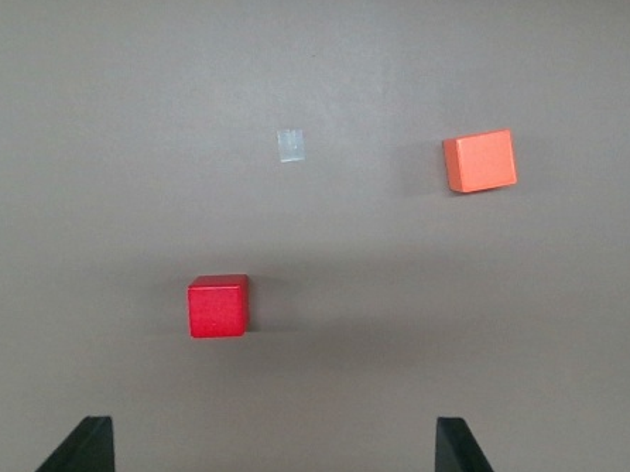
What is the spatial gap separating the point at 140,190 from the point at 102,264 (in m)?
0.084

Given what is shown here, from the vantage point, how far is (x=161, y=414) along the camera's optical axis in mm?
562

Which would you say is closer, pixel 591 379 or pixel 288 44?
pixel 288 44

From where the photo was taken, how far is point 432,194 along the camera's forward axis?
537 millimetres

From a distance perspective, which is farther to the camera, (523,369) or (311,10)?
(523,369)

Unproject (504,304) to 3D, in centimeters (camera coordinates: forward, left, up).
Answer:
(55.3, -19.1, -6.9)

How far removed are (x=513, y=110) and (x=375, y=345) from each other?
0.879ft

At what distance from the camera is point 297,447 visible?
569 mm

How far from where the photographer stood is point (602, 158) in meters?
0.535

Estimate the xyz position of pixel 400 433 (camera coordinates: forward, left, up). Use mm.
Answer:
(568, -88, -203)

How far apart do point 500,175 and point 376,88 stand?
143 millimetres

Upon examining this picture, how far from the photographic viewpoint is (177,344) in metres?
0.553

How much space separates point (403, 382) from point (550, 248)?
20.0 centimetres

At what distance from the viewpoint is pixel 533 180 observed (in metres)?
0.537

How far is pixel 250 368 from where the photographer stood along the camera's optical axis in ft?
1.827

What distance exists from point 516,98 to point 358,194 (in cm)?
17.9

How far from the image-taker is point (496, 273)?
0.548 metres

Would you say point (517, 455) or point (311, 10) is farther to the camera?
point (517, 455)

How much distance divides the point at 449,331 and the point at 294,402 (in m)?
0.173

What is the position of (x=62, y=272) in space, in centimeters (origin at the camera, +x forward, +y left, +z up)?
(54.1, 25.1, -3.6)

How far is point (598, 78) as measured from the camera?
52.5cm
